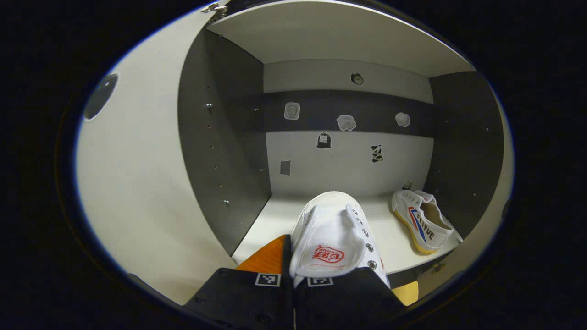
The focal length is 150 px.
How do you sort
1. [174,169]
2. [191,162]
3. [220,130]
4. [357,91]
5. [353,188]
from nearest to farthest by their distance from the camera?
[174,169]
[191,162]
[220,130]
[357,91]
[353,188]

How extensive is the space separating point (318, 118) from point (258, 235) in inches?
13.11

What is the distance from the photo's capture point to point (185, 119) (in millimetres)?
112

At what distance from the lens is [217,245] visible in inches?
5.69

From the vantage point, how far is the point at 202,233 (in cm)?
12.5

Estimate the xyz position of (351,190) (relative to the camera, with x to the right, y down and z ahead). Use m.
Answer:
(0.167, 0.080, 0.398)

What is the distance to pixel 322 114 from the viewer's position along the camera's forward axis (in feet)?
1.09

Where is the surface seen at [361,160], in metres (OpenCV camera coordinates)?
(0.179, -0.018, 0.359)

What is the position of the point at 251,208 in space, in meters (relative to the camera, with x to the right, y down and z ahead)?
(-0.090, 0.102, 0.293)

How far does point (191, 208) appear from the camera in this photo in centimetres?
11.7

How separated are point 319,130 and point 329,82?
0.14 meters

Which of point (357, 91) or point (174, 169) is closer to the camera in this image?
point (174, 169)

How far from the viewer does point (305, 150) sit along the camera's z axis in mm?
375

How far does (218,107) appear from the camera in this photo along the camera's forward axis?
16.8 centimetres

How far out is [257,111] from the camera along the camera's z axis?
0.30 meters

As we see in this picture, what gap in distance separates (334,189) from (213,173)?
33.1 centimetres

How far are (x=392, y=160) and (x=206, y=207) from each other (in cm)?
43.5

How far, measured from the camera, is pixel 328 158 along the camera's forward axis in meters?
0.37

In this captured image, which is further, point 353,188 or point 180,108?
point 353,188

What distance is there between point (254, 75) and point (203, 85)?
0.18 metres

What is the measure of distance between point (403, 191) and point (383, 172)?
0.285ft

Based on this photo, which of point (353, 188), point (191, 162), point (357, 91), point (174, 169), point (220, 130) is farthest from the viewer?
point (353, 188)
